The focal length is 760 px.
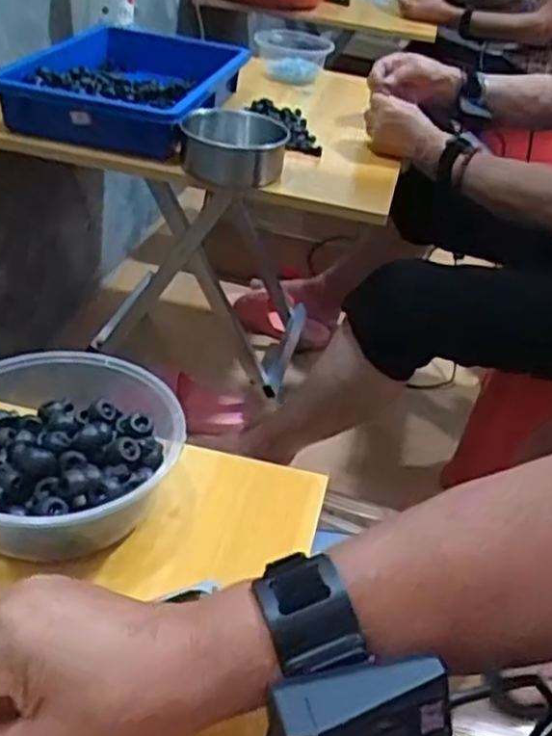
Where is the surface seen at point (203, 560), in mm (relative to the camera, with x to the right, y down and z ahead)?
(-43, 113, 453)

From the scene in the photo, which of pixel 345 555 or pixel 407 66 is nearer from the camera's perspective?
pixel 345 555

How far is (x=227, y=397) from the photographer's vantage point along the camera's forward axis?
1323mm

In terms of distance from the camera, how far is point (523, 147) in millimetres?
1462

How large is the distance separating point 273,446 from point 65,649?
840mm

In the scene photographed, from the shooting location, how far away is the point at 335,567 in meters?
0.330

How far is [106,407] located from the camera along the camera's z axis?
485 mm

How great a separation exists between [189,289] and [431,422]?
1.886 feet

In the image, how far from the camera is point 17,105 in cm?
89.8

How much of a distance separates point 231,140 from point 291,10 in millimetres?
995

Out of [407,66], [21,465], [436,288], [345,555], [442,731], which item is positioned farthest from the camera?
[407,66]

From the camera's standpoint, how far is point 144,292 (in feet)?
4.587

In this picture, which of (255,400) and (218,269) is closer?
(255,400)

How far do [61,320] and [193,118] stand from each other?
25.40 inches

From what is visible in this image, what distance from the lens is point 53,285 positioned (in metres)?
1.348

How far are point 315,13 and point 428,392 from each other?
91.2cm

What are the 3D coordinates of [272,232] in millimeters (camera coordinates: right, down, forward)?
(-8, -279, 1562)

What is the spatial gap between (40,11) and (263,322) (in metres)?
0.672

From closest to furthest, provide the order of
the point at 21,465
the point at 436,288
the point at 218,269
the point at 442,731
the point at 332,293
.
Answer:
the point at 442,731 < the point at 21,465 < the point at 436,288 < the point at 332,293 < the point at 218,269

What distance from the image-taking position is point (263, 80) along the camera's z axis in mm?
1208

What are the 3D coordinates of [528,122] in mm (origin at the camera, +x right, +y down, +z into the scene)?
(417, -405, 1236)

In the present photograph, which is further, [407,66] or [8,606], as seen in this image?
[407,66]

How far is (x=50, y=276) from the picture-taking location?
132.4 cm
